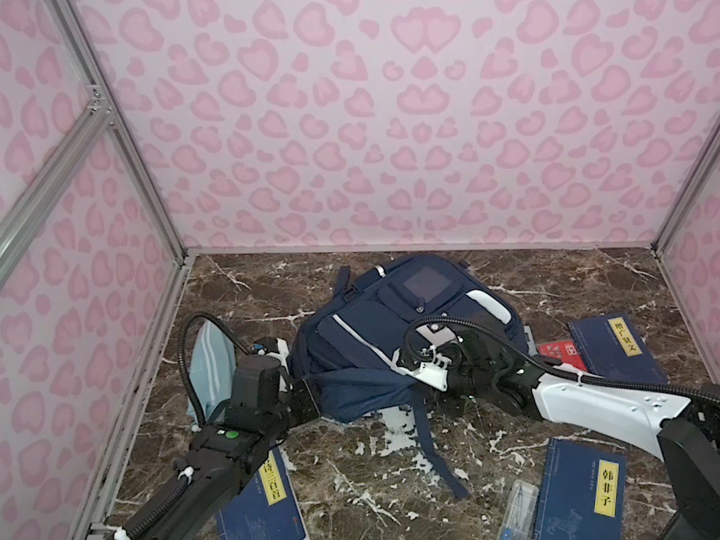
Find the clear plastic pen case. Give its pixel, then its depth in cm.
(521, 503), 84.7 cm
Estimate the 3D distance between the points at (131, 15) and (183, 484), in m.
0.78
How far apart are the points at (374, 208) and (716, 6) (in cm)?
73.5
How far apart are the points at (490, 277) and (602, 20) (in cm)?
54.8
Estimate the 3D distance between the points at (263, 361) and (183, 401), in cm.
36.6
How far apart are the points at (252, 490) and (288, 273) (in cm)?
50.1
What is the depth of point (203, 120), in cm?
100.6
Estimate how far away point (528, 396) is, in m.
0.65
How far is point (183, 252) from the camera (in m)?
1.26
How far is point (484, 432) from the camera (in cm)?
93.5
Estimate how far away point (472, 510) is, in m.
0.84
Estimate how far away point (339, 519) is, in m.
0.84
